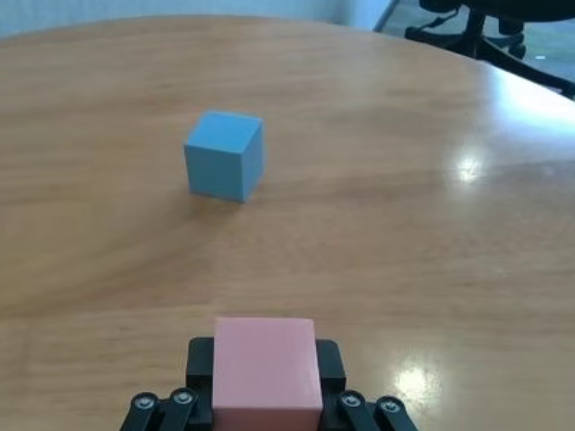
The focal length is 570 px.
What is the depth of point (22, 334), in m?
0.226
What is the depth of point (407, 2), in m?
2.321
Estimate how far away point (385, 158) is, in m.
0.298
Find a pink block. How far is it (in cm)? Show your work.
Location: (268, 404)
Opposite edges: (213, 390), (319, 390)
Apparent size = 319 − 213 = 106 px
Actual size ≈ 2.8 cm
Distance = focal length × actual size ÷ apparent size = 570 × 2.8 ÷ 106 = 15.1 cm
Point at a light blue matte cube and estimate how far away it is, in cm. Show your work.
Location: (223, 151)
Opposite edges: (218, 197), (230, 113)
Apparent size = √((230 − 218)² + (197 − 113)²) = 85 px
Actual size ≈ 4.2 cm
Distance = focal length × actual size ÷ apparent size = 570 × 4.2 ÷ 85 = 28.2 cm
